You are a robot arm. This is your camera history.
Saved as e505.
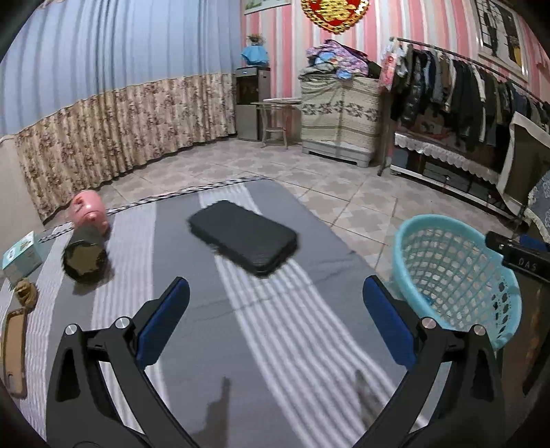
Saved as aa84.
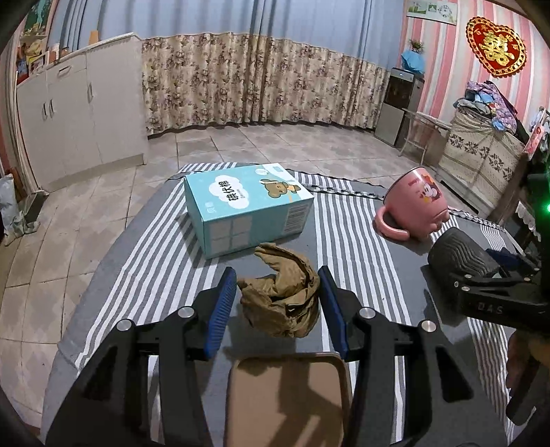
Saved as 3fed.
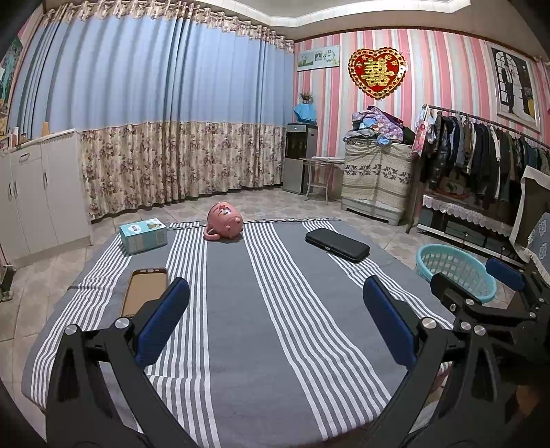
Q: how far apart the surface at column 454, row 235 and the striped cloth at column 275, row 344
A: 2304 mm
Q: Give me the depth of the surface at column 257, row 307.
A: 302 mm
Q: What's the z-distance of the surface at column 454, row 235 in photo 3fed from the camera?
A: 1599 mm
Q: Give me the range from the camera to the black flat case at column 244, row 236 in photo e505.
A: 266 mm
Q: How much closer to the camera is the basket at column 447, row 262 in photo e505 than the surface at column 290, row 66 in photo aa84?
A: 1469 mm
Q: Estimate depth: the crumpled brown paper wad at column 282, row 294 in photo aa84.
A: 97 mm
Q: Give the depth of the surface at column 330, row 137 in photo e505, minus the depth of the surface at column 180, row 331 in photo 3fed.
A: 1688 mm
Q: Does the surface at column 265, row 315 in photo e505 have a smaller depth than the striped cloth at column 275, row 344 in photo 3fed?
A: yes
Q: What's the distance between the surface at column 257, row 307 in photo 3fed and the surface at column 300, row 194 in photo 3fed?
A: 2787 mm
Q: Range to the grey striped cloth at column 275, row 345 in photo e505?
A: 163 mm
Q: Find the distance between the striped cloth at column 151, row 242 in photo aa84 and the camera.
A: 183 mm
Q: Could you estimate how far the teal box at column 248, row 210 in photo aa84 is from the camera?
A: 170 mm
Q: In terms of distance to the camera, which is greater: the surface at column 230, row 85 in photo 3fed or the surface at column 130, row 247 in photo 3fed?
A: the surface at column 230, row 85 in photo 3fed
